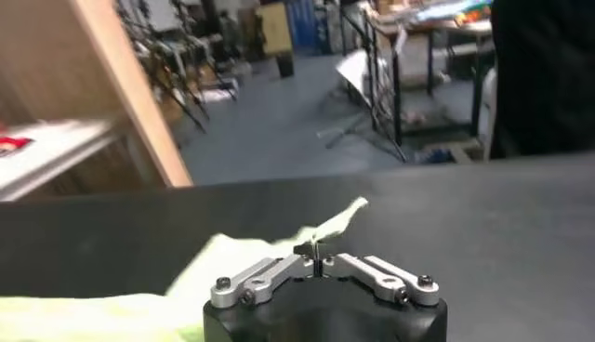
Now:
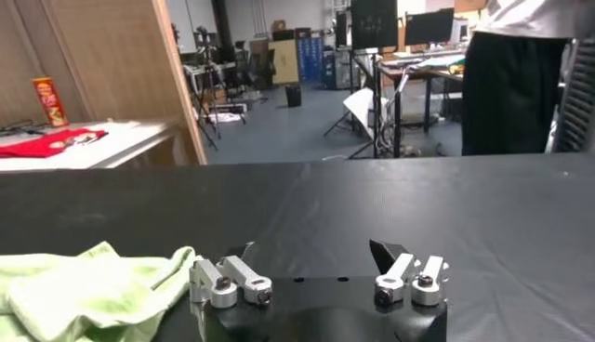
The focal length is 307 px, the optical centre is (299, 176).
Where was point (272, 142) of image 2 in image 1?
[264, 119]
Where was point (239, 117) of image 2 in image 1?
[229, 94]
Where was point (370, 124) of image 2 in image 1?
[366, 92]
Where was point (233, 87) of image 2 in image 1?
[222, 61]
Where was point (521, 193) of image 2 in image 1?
out of view
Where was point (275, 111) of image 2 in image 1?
[267, 84]
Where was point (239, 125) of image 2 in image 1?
[229, 103]
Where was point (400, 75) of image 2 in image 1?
[396, 33]
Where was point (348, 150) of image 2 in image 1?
[344, 121]
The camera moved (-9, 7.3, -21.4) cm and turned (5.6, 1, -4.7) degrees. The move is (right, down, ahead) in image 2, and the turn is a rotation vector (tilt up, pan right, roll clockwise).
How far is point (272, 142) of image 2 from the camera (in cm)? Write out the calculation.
In image 1: (264, 119)
Lens distortion: small
With the camera's turn undone = (264, 119) rotated by (-5.6, -1, 4.7) degrees = (263, 147)
Parallax in x = 263 - 272 = -9 px, too small to triangulate
Depth by eye ≈ 360.6 cm
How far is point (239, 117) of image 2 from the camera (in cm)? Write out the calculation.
In image 1: (229, 94)
Lens distortion: small
With the camera's turn undone = (229, 94) rotated by (-5.6, -1, 4.7) degrees = (231, 120)
Parallax in x = 231 - 239 = -8 px, too small to triangulate
Depth by eye ≈ 486.8 cm
